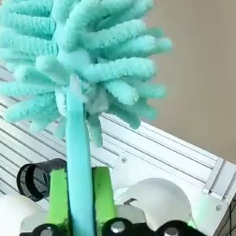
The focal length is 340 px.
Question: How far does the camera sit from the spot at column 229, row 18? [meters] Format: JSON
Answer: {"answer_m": 0.469}

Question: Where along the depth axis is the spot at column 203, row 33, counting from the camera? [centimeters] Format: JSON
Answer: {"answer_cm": 48.6}

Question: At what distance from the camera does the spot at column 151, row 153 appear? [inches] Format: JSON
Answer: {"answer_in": 26.4}

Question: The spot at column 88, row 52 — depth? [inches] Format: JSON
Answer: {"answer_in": 5.3}

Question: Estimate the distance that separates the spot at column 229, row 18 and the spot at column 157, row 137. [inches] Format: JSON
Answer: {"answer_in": 11.0}

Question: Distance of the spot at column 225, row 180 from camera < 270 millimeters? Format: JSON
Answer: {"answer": false}

